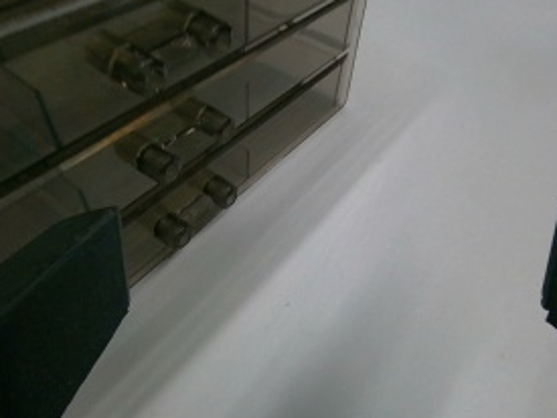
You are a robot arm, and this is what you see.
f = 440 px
1. The spot at pixel (104, 406) is how far from the camera (inches)? Reply in plain English.
From where the picture was taken, the spot at pixel (104, 406) is about 5.7 inches away.
2. Tell which is farther away: the spot at pixel (67, 248) or the spot at pixel (280, 350). Reply in plain English.
Between the spot at pixel (280, 350) and the spot at pixel (67, 248), the one that lies farther from the camera is the spot at pixel (280, 350).
3. Does the spot at pixel (517, 289) appear closer to the camera than the spot at pixel (460, 388) in this picture? Write 1 for yes and 0 for no.
0
4. Between the spot at pixel (171, 76) and the spot at pixel (424, 313), how much farther out is the latter (inches)? Reply in plain English.
Subtracting the depth of the spot at pixel (171, 76) from that of the spot at pixel (424, 313) gives 1.7 inches.
5. Distance, the spot at pixel (104, 406) to the spot at pixel (517, 289) (inches)? Reply in plain English.
Straight-line distance, the spot at pixel (104, 406) to the spot at pixel (517, 289): 6.4 inches.
